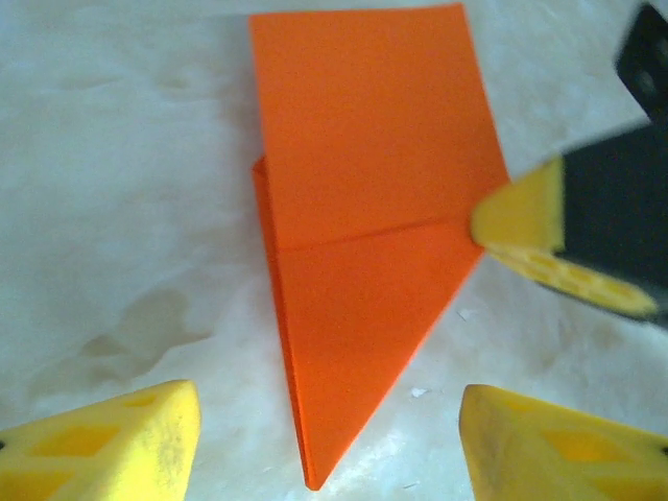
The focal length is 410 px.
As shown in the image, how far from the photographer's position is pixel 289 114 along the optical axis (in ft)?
0.546

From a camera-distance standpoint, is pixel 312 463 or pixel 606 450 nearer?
pixel 606 450

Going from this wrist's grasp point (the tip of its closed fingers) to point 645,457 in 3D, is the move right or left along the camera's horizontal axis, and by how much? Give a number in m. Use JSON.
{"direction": "right", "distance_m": 0.047}

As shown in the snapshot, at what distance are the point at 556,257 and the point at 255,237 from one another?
0.119 metres

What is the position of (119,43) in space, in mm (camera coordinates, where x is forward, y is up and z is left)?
(176, 91, 90)

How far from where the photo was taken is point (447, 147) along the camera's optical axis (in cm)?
16.7

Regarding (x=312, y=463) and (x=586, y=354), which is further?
(x=586, y=354)

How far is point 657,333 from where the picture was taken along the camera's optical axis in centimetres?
29.2

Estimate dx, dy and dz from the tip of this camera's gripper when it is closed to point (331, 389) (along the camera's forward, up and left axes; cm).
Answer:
(5.8, -1.6, -0.1)

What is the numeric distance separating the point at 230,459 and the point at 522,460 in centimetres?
12.8

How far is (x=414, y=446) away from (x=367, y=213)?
0.384ft

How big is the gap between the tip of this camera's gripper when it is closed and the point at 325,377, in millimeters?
59

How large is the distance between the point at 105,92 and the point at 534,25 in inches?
11.86

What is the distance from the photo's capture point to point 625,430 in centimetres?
6.9

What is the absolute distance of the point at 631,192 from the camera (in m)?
0.121

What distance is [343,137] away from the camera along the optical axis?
0.541 ft

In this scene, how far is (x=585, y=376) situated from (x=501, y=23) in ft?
0.805

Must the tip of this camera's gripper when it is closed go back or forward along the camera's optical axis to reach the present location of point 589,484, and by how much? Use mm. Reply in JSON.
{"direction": "back", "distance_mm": 39}

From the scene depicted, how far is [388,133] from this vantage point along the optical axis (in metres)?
0.167

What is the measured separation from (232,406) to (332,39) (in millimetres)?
159

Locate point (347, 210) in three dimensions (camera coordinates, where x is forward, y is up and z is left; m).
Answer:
(0.159, 0.017, -0.008)

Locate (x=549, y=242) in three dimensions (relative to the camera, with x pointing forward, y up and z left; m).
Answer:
(0.128, 0.004, -0.070)

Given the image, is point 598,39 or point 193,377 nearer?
point 193,377

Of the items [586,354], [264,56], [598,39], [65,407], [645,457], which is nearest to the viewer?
[645,457]

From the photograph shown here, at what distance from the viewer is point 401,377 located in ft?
0.659

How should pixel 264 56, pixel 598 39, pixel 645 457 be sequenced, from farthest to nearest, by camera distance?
1. pixel 598 39
2. pixel 264 56
3. pixel 645 457

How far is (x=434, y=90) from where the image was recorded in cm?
17.2
